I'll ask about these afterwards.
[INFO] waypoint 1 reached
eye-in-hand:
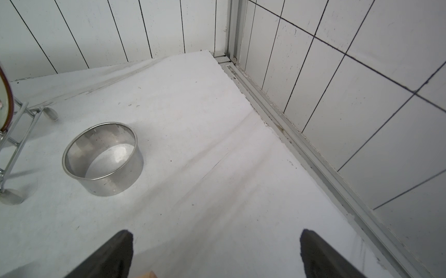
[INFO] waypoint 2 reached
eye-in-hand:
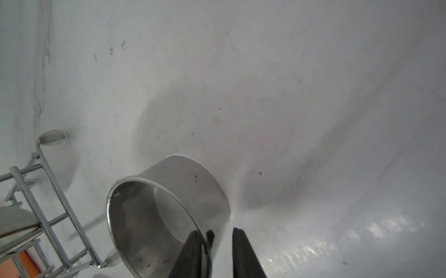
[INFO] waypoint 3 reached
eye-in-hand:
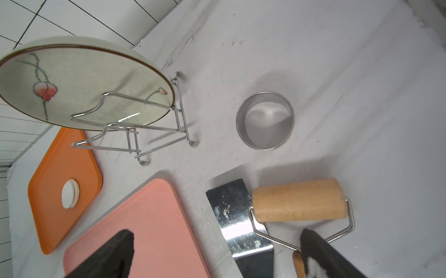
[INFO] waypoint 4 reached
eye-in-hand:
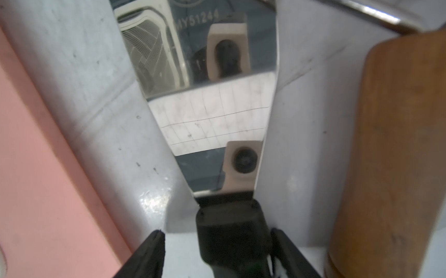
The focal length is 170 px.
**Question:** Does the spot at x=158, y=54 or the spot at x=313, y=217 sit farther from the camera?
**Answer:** the spot at x=313, y=217

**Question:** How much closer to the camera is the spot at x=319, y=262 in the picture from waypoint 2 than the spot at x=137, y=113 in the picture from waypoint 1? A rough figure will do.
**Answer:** 7 inches

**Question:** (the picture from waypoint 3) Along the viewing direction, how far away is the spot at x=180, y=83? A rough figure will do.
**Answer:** 13 inches

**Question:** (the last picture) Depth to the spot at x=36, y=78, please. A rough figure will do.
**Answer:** 3 inches

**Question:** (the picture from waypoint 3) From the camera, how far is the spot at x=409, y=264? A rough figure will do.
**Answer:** 7 inches

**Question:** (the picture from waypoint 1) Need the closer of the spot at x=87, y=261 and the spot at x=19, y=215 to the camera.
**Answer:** the spot at x=87, y=261

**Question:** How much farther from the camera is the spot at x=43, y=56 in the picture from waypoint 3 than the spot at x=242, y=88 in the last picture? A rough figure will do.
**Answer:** 3 inches

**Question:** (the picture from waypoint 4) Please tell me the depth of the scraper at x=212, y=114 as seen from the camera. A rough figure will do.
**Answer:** 3 inches

